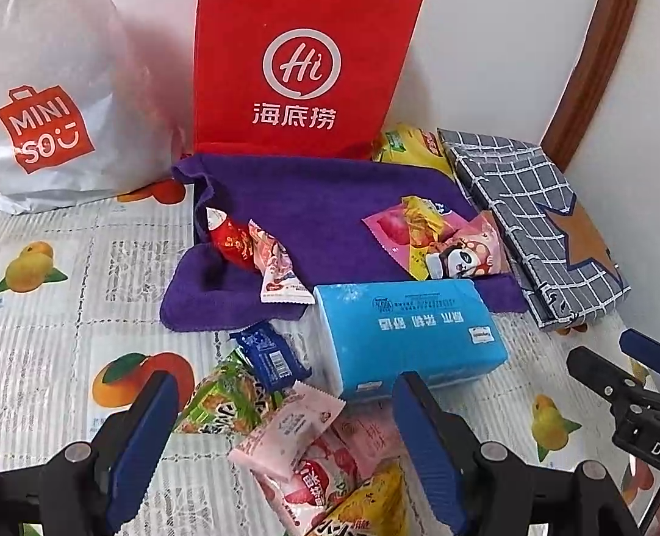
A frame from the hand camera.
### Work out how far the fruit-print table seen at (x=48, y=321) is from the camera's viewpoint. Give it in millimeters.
258 mm

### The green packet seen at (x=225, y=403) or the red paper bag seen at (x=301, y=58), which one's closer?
the green packet

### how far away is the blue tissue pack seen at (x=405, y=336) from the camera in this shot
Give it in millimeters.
269 mm

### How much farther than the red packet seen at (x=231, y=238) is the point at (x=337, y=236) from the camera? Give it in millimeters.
88 mm

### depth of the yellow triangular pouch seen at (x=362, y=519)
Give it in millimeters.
189 mm

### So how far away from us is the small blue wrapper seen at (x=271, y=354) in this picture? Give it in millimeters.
273 mm

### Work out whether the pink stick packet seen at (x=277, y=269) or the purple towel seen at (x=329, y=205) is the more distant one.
the purple towel

